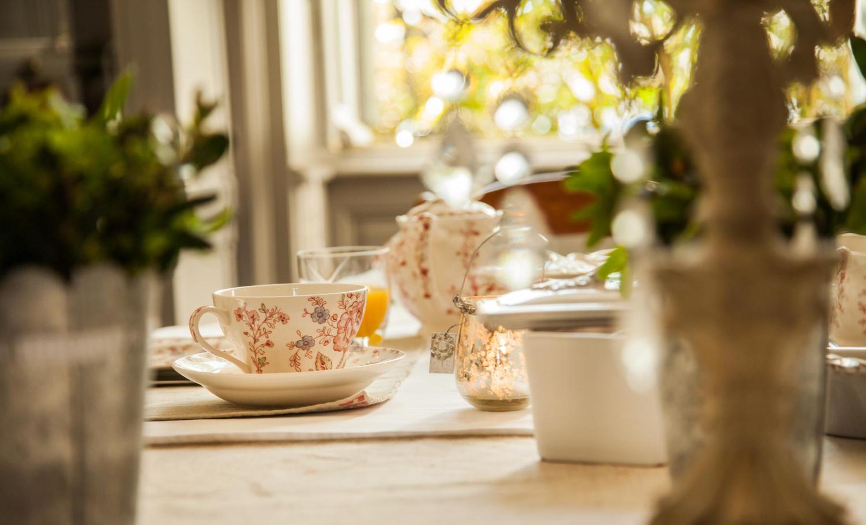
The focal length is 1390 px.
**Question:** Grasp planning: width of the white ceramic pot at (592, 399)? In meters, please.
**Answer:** 0.121 m

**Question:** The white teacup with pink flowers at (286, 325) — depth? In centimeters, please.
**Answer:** 107.7 cm

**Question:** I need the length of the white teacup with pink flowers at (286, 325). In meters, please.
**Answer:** 0.135 m

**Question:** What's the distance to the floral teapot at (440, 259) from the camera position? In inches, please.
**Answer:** 56.5 in

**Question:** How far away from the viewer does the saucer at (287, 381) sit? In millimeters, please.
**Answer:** 1054 mm

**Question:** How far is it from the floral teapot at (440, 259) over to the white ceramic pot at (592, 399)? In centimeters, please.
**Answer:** 55.0 cm

